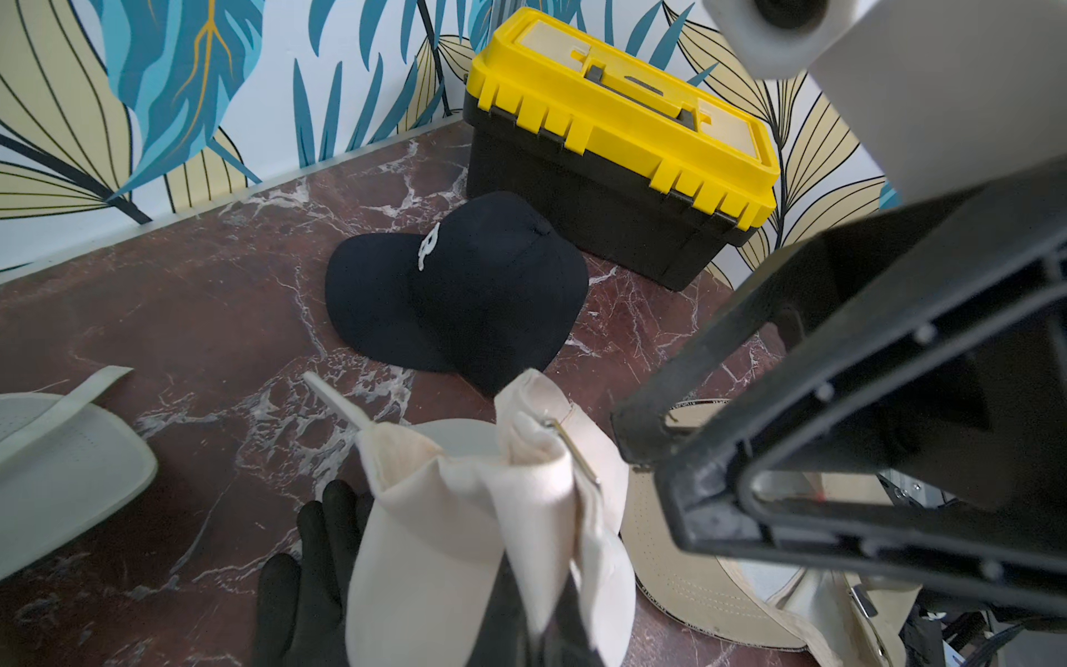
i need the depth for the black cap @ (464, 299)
31.4 cm
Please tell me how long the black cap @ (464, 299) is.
22.8 cm
